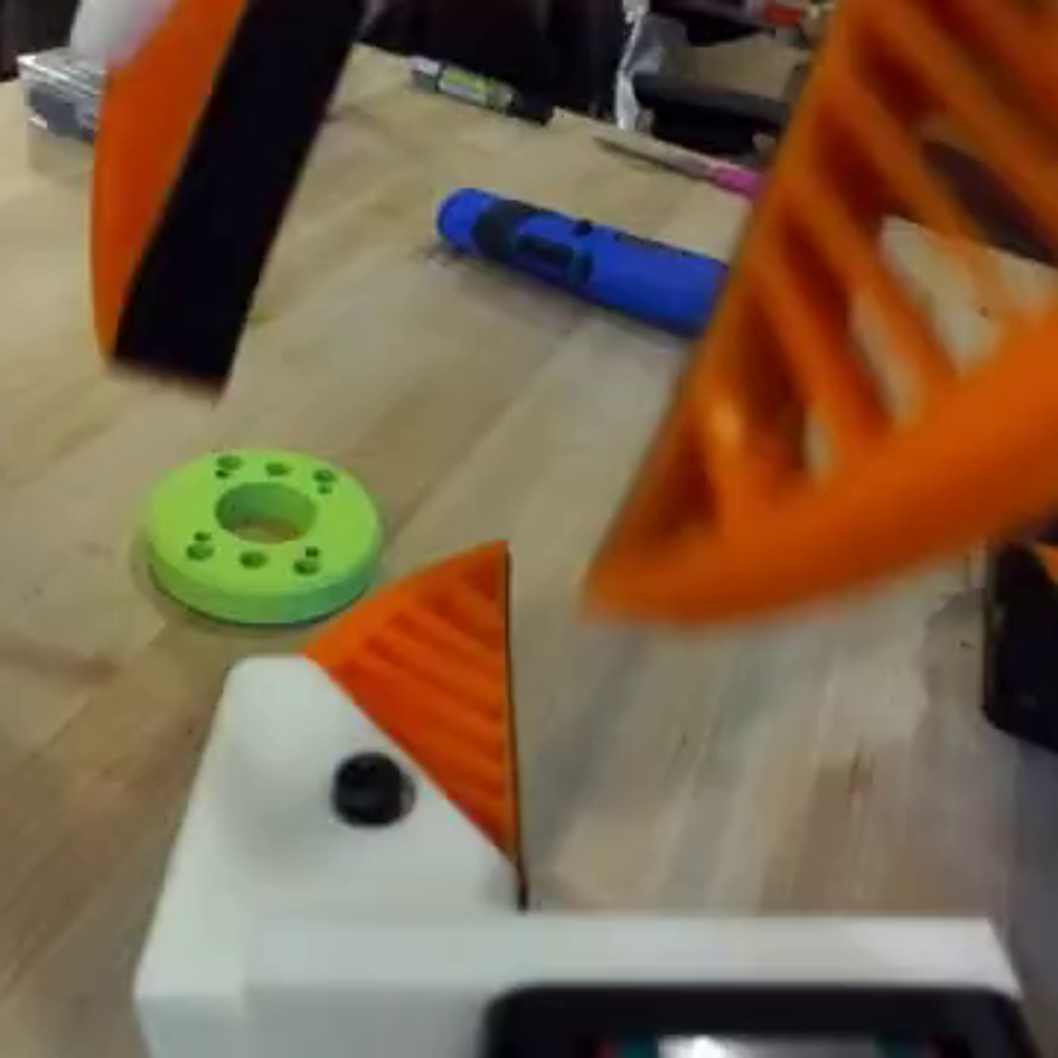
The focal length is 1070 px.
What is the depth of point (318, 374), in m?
0.530
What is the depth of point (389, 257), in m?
0.650
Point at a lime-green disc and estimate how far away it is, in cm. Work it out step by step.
Position in the image: (260, 515)
Opposite edges: (148, 537), (380, 537)
Size in pixels = 380 - 148 = 232 px
Real size ≈ 8.4 cm
Distance from the camera = focal length × real size / size in pixels = 1070 × 8.4 / 232 = 38.7 cm
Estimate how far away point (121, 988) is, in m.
0.278
